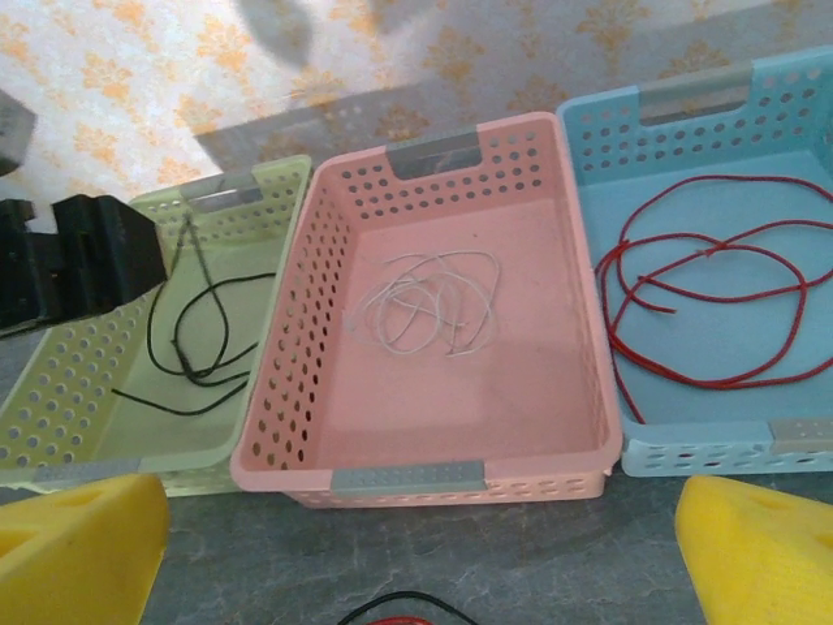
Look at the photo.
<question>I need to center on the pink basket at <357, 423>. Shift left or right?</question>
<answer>left</answer>
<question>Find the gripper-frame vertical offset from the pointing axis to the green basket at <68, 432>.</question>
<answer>19.3 centimeters down</answer>
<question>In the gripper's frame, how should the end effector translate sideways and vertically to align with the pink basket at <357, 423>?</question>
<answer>4.7 centimeters left and 16.6 centimeters down</answer>
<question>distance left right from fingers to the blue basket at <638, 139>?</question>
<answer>18.0 centimeters right</answer>
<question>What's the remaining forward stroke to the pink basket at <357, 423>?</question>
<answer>roughly 22.8 centimeters</answer>
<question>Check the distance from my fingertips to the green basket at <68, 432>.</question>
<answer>roughly 42.4 centimeters</answer>
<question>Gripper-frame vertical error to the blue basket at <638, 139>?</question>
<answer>1.4 centimeters up</answer>
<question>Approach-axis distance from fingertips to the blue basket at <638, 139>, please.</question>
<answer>roughly 37.2 centimeters</answer>
